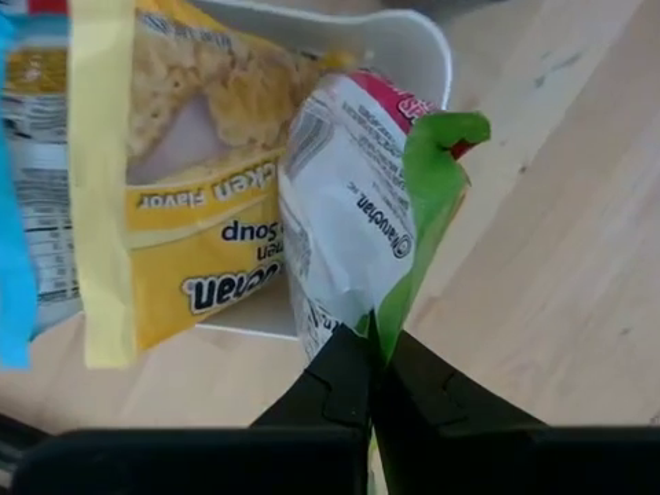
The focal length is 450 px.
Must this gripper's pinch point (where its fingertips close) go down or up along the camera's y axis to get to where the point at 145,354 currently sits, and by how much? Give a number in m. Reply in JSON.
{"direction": "down", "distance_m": 0.049}

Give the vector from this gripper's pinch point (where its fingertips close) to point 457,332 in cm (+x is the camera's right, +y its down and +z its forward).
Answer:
(7.6, 3.5, 18.4)

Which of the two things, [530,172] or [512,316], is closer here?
[530,172]

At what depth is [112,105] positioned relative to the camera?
0.424 feet

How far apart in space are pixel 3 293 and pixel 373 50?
6.55 inches

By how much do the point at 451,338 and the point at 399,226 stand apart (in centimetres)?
22.3

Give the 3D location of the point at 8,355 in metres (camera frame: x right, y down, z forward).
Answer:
(-0.103, 0.035, 0.139)

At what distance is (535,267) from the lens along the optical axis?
0.285 metres

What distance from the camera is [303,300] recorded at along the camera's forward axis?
11.0 cm

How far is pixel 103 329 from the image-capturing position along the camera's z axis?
0.482ft

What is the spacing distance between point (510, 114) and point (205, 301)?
0.201 metres

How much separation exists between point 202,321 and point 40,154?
86mm

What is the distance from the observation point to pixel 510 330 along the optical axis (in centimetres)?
29.6

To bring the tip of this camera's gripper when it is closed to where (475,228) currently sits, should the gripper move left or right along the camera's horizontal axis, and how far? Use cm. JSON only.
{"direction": "right", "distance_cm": 8.1}

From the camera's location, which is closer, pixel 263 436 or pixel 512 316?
pixel 263 436

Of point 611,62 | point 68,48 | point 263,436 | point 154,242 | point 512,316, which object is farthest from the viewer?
point 512,316

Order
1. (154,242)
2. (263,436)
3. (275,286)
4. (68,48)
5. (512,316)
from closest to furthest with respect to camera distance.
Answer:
1. (263,436)
2. (68,48)
3. (154,242)
4. (275,286)
5. (512,316)

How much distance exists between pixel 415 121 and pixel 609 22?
223 millimetres

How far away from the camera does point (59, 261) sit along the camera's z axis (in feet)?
0.462

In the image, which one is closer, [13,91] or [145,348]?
[13,91]

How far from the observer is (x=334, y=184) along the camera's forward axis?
102 millimetres

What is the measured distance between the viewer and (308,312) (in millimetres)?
107

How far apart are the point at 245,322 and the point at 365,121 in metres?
0.117

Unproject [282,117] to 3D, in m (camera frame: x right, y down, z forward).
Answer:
(-0.019, -0.051, 0.176)

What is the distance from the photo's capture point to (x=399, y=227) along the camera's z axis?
91 millimetres

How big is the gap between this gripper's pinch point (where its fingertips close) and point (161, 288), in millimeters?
79

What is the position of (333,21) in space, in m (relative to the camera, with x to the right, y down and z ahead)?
(0.001, -0.092, 0.181)
